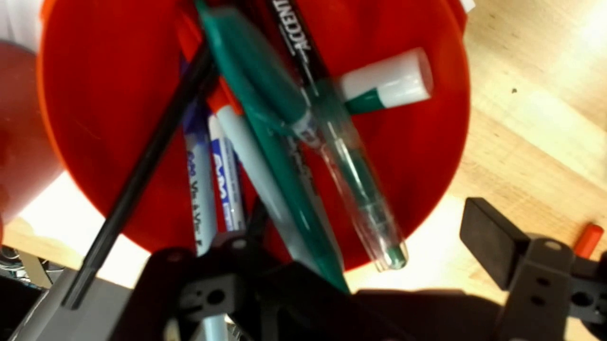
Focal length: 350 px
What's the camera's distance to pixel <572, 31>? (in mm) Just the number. 169
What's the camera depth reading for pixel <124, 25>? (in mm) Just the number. 120
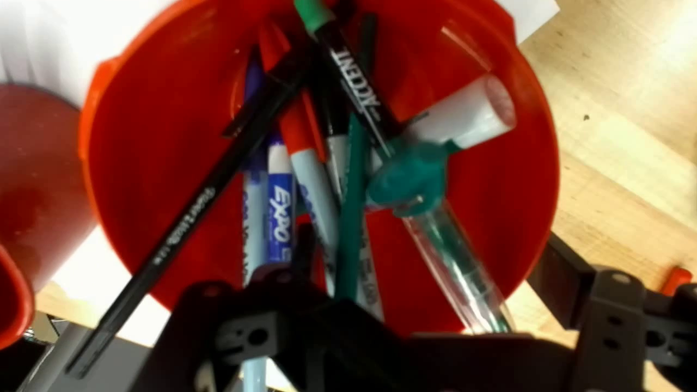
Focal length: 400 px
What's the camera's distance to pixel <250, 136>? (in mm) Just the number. 133
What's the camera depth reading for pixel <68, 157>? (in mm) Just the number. 171
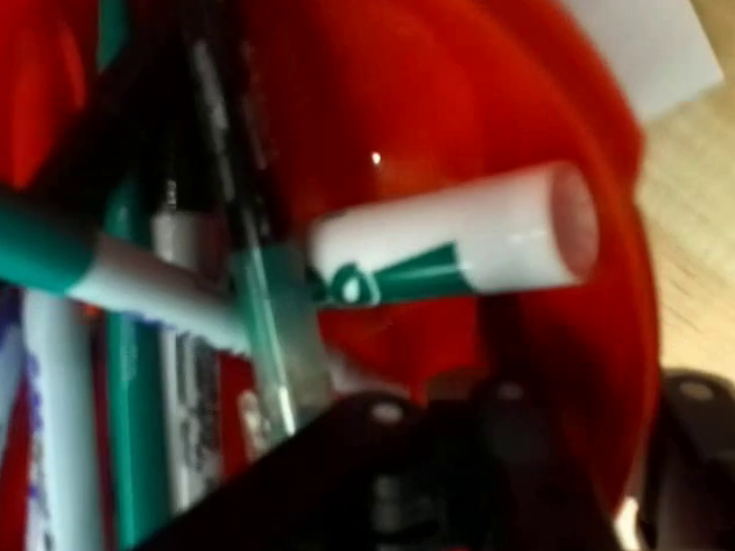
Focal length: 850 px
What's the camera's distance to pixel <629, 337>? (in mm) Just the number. 128
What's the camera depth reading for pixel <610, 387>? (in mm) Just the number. 134
